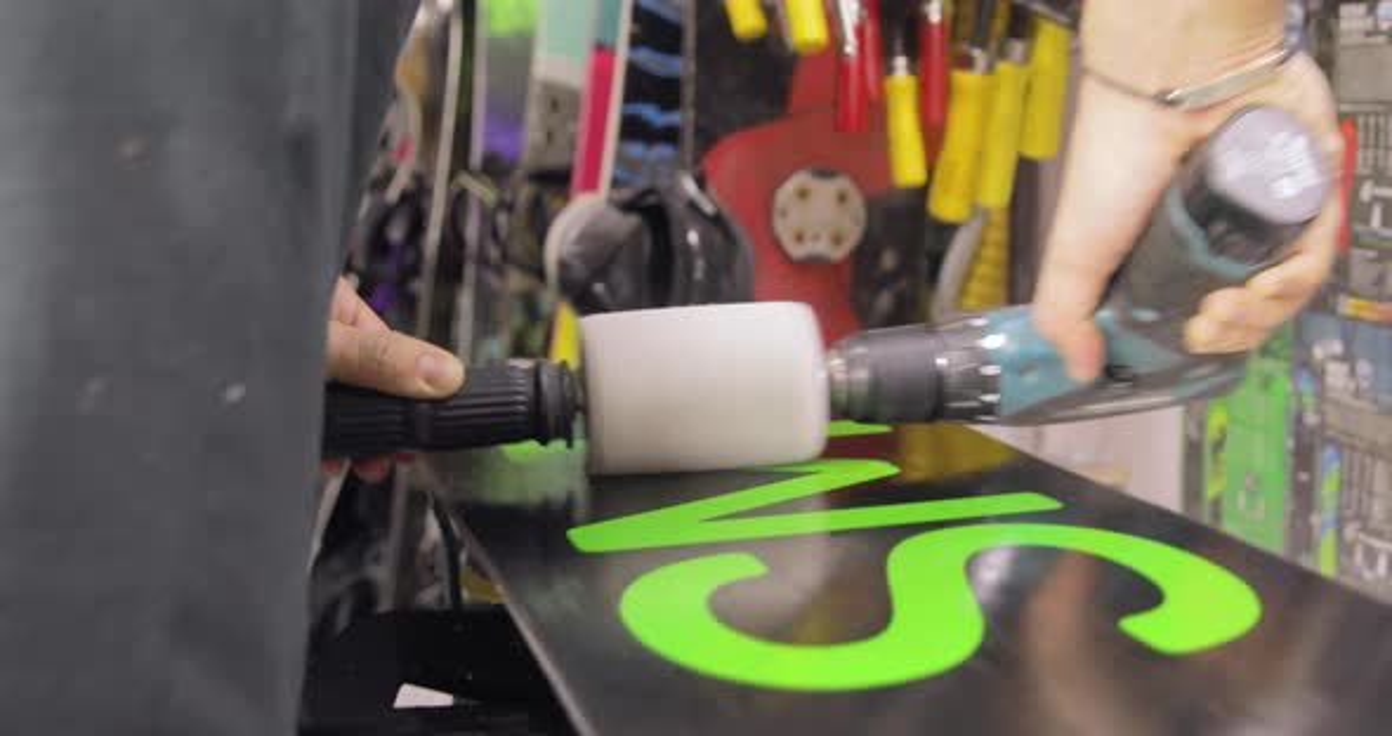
Q1. What is the Euclidean distance between point (1270, 76) and the black handle grip seen at (454, 416)? Round it.
A1. 35 centimetres.

Q2. I need to know: is the black handle grip over 40 centimetres from the camera?
A2. Yes.

Q3. How far does the camera sit from the silver bracelet? Round it.
A3. 62 centimetres.

Q4. How far does the camera sit from point (895, 29)? Round it.
A4. 106 centimetres.

